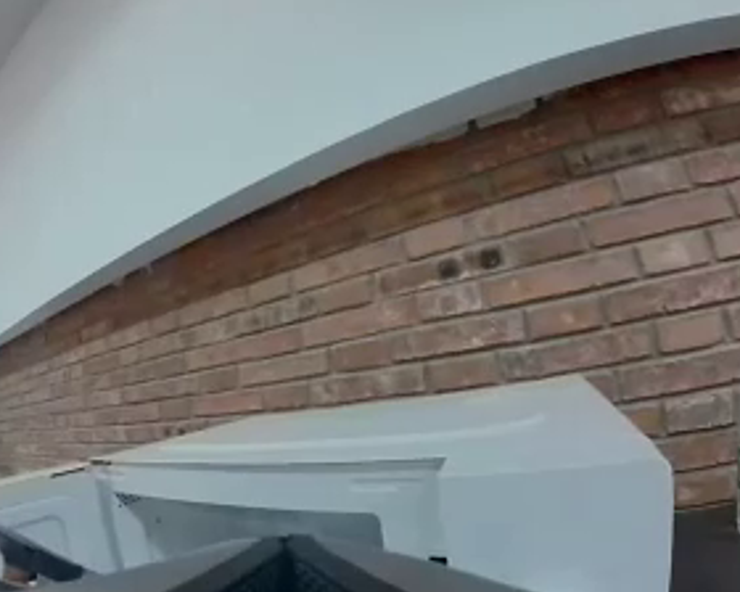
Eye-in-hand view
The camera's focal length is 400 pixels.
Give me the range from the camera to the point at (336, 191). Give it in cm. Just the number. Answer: 78.6
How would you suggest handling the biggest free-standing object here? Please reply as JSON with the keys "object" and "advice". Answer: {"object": "white boxy object with a smooth shell", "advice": "Approach slowly and avoid scraping or knocking its smooth surface; it looks too bulky to grasp whole, so only touch a suitable edge or part."}
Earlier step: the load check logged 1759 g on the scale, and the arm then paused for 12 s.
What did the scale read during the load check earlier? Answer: The scale read 1759 g.
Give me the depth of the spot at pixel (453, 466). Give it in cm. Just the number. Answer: 17.7
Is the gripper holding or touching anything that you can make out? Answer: The gripper doesn't appear to be holding anything that can be seen.
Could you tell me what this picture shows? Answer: A close, wide-angle view of a white boxy object in front of a reddish-brown brick wall, with a pale surface above and dark gripper parts at the bottom edge.
